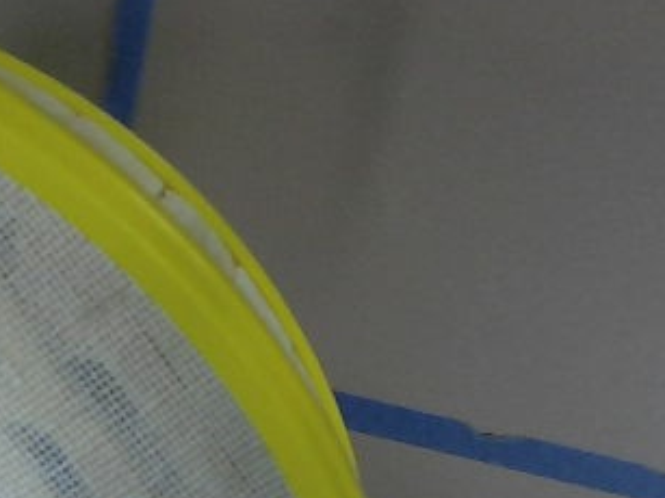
**Question:** So how far away from us is point (232, 403) in this picture?
**Answer:** 14.8cm or so.

**Question:** How much is the distance from point (293, 254) to point (232, 403)?
**Answer:** Approximately 11.8cm.

**Question:** closest to cam between point (50, 302) and point (293, 254)?
**Answer:** Point (50, 302) is nearer.

**Question:** Is point (215, 152) further back in the scene than point (198, 390)? Reply YES or NO.
**Answer:** YES

**Question:** Tell me how far it is between point (163, 63) and point (50, 302).
**Answer:** Roughly 12.4cm.

**Question:** the depth at point (163, 63)?
**Answer:** Around 25.6cm.

**Question:** How much distance separates the camera from point (226, 200)?
**Answer:** It's roughly 26.2cm from the lens.

